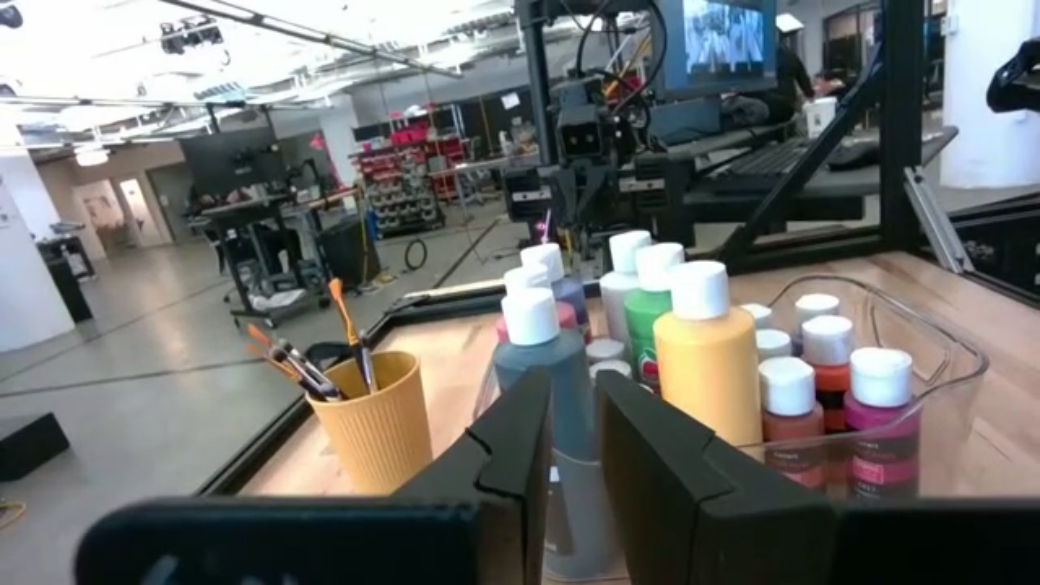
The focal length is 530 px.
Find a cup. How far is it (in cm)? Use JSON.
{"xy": [377, 424], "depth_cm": 37.2}
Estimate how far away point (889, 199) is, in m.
0.544
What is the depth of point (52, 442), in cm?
232.7
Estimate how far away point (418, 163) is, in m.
4.169
